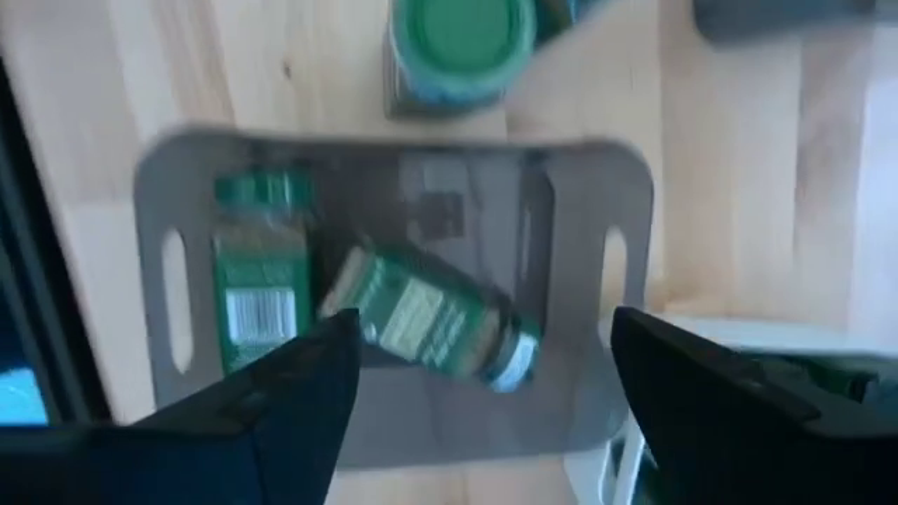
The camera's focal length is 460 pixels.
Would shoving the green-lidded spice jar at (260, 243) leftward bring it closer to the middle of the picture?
no

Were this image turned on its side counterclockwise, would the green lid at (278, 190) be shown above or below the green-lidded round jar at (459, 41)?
below

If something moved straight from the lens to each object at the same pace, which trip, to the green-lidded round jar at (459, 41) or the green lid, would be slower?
the green lid

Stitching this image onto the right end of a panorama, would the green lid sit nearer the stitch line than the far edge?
yes

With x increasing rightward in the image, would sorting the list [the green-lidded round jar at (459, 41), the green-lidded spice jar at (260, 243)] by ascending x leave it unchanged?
no

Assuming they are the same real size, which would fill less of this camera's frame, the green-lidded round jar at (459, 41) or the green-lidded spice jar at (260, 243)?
the green-lidded spice jar

